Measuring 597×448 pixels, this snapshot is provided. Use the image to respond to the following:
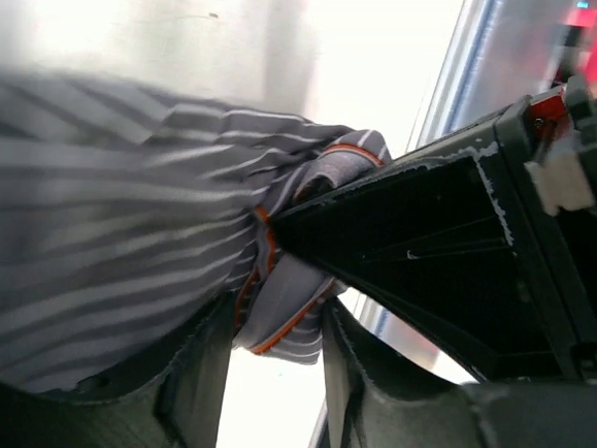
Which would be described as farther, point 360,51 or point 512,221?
point 360,51

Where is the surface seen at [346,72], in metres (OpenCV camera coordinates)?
(0.020, -0.064, 0.170)

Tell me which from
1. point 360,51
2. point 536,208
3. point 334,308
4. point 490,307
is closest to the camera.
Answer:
point 536,208

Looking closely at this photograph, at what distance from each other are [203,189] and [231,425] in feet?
0.443

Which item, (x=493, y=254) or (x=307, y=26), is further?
(x=307, y=26)

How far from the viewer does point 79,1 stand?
0.079 metres

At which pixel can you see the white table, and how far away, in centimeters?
(374, 52), 18.4 centimeters

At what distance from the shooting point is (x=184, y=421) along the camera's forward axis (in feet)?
0.271

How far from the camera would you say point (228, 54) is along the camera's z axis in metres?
0.115

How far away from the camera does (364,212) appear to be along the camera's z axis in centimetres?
11.2

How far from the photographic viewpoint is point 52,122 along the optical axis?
0.083 meters

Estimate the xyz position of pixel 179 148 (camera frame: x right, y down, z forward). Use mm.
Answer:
(-33, -21, 113)

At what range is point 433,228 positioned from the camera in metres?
0.101

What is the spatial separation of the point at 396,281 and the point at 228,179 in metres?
0.062

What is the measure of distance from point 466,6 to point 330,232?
211mm

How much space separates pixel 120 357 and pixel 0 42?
8.6 centimetres

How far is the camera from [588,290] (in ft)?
0.265

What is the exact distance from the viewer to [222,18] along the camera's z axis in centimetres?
10.9
